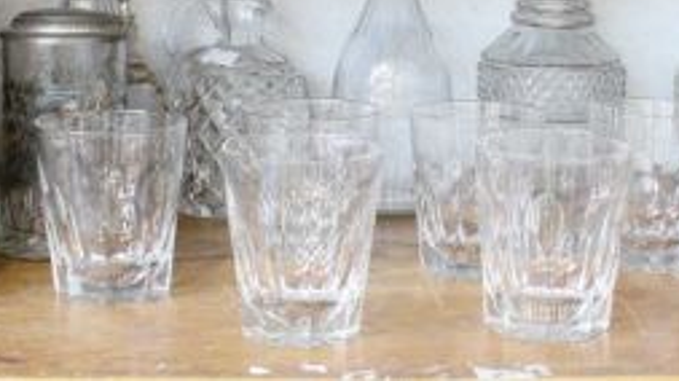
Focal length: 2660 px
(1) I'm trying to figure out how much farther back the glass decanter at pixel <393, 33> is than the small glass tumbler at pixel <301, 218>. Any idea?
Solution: Something like 33 cm.
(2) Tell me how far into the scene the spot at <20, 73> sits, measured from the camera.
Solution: Roughly 166 cm.
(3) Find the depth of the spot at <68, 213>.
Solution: Maybe 153 cm.
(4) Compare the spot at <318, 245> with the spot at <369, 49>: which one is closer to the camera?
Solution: It's the spot at <318, 245>.
